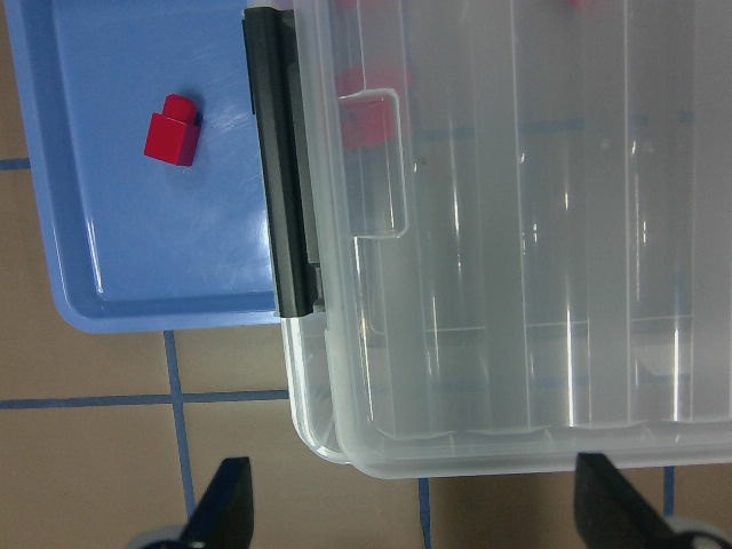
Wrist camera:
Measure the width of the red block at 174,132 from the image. Around 1.6 inches
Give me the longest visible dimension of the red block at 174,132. Around 2.3 inches
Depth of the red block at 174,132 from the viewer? Around 17.7 inches
